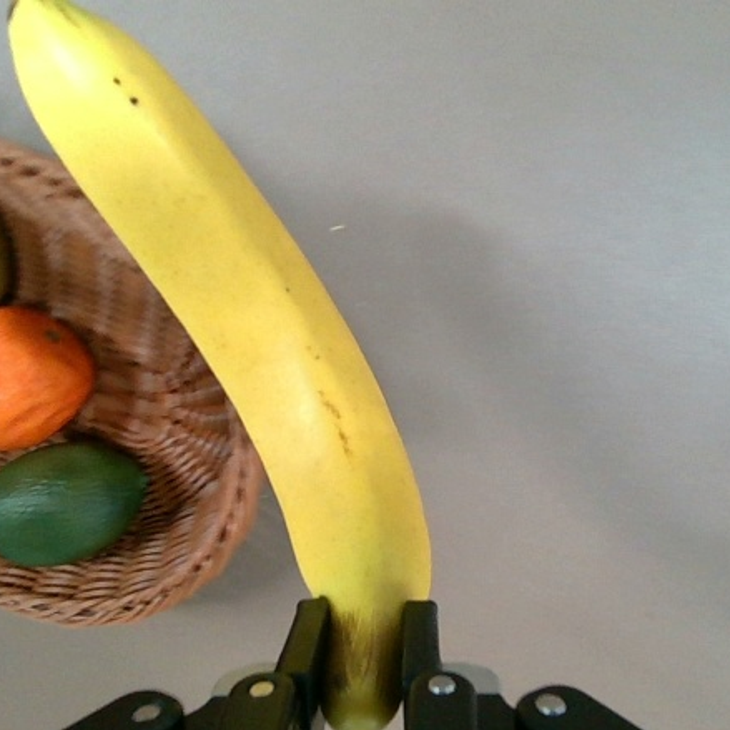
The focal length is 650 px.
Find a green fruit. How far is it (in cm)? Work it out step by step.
Position in the image: (60, 503)
Opposite edges: (46, 448), (83, 558)
Apparent span = sqrt((83 - 46)**2 + (558 - 448)**2) = 116 px
True span ~ 6.2 cm
Depth = focal length * true span / apparent span = 650 * 6.2 / 116 = 34.7 cm
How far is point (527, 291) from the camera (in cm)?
34.1
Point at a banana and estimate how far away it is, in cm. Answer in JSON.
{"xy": [142, 150], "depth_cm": 11.2}
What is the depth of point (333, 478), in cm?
13.5
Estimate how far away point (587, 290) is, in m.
0.337
